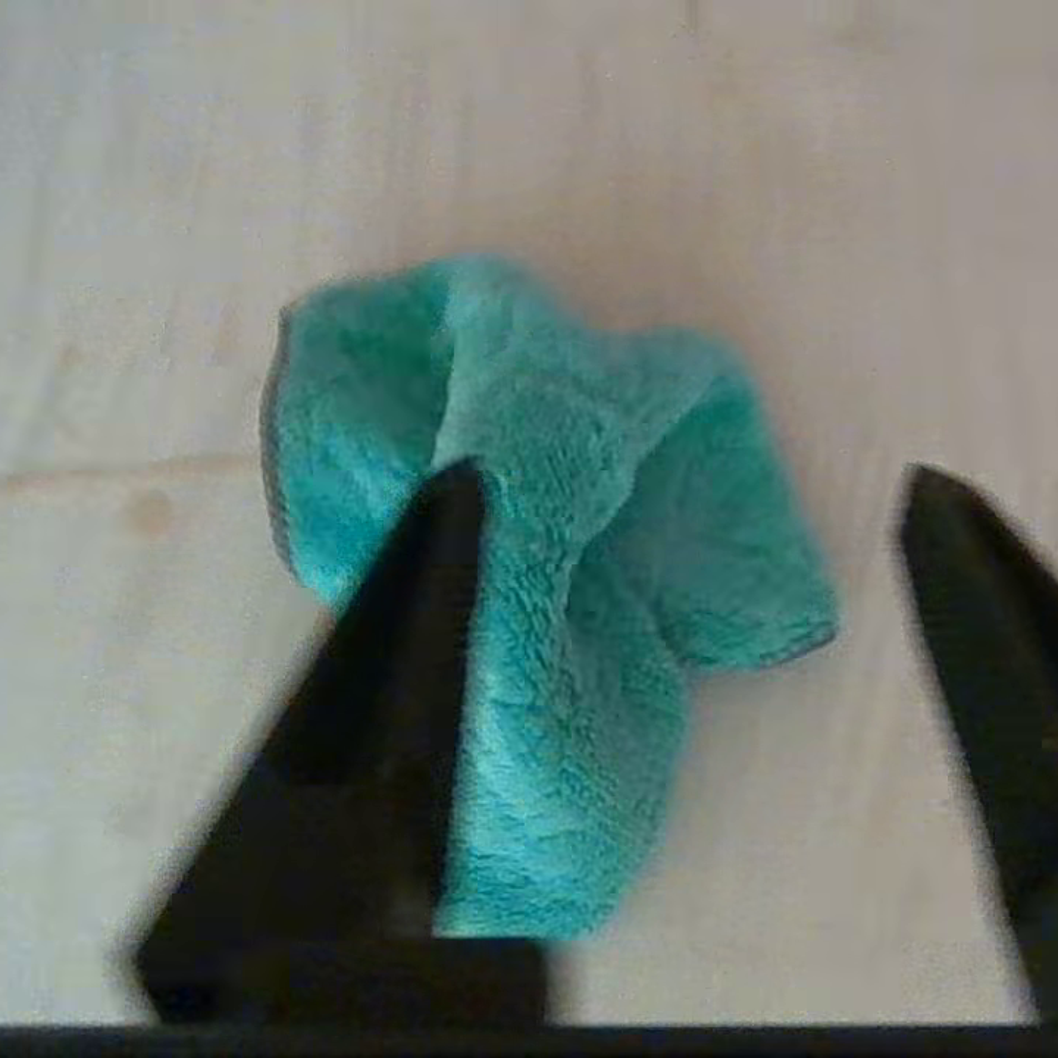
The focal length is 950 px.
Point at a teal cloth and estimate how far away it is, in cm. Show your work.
Position in the image: (654, 578)
Endpoints: (432, 263), (662, 821)
Size in the image = sqrt((662 - 432)^2 + (821 - 263)^2) = 604 px
True size: about 15.7 cm
Distance = focal length * true size / size in the image = 950 * 15.7 / 604 = 24.7 cm
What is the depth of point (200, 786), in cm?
24.9
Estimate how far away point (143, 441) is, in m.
0.273
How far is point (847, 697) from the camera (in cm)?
25.2
